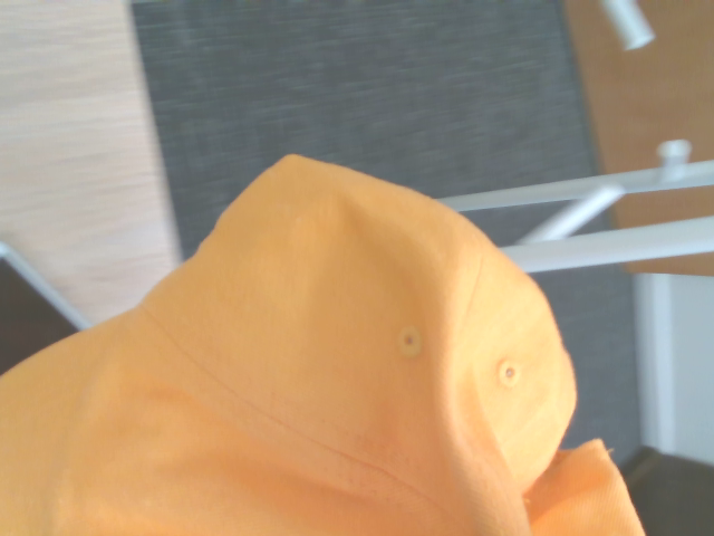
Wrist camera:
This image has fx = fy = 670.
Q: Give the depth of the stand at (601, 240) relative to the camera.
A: 0.41 m.
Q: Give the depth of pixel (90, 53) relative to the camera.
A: 0.39 m.
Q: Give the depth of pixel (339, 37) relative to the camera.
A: 1.32 m.
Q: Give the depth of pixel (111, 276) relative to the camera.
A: 0.41 m.
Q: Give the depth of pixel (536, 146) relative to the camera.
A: 1.73 m.
